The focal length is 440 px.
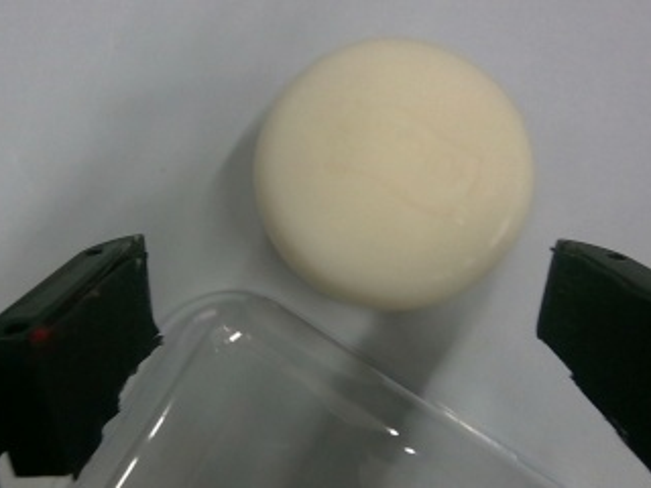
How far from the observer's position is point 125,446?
12.5cm

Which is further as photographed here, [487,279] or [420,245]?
[487,279]

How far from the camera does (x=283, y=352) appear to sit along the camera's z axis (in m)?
0.130

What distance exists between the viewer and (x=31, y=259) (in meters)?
0.131

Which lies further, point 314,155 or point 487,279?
point 487,279

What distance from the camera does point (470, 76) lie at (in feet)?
0.343

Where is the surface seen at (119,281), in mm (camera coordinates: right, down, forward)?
(-38, 7, 79)

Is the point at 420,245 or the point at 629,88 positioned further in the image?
the point at 629,88

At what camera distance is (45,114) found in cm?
13.7

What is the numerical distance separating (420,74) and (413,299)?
0.170ft

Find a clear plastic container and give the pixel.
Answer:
(281, 405)

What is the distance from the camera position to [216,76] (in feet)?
0.458

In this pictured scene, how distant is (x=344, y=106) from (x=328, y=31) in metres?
0.056

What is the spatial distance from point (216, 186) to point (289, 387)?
0.064m

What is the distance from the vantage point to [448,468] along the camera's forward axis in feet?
0.417

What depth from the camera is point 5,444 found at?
61mm

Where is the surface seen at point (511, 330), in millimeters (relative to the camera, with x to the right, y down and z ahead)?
(55, 25, 133)

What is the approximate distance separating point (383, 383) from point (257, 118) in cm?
8.9
